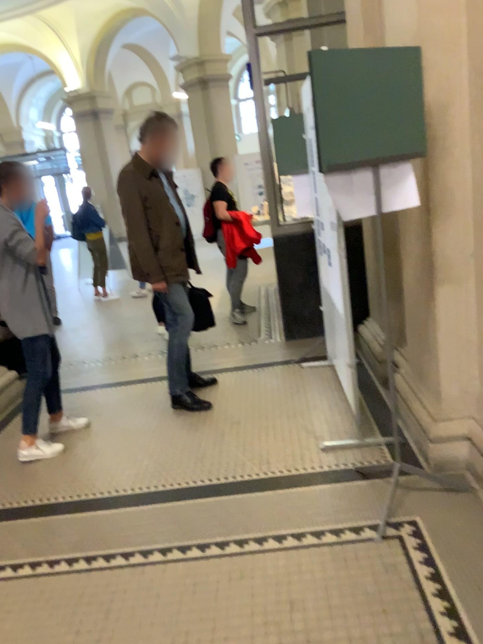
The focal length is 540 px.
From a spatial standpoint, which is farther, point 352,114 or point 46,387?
point 46,387

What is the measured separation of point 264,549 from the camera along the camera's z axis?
84.4 inches

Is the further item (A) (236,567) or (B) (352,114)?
(A) (236,567)

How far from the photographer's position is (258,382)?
3963 millimetres

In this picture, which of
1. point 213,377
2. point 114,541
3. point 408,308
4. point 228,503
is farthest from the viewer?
point 213,377

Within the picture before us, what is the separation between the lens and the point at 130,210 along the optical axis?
11.3ft

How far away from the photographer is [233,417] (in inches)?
134

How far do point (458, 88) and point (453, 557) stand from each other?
1.79 meters

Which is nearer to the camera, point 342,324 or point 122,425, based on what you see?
point 342,324

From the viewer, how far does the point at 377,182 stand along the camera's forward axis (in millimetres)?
2063

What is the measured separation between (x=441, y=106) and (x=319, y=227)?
0.74 m

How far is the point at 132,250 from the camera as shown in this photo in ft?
11.4

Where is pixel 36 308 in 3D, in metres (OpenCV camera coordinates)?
(-1.18, -0.07, 3.07)

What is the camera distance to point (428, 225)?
7.66 feet

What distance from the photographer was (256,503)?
2468 mm

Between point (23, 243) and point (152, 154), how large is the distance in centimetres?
101

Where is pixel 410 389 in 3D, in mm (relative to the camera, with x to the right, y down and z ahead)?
(917, 368, 2900)

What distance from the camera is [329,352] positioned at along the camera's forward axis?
333 cm

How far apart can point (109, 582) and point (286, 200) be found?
2812 mm

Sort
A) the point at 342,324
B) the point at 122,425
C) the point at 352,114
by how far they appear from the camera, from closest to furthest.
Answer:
the point at 352,114 < the point at 342,324 < the point at 122,425

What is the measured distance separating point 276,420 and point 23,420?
1.51 metres

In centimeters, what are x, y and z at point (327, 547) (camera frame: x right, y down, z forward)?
(34, 89, 212)

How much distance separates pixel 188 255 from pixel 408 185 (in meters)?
1.97
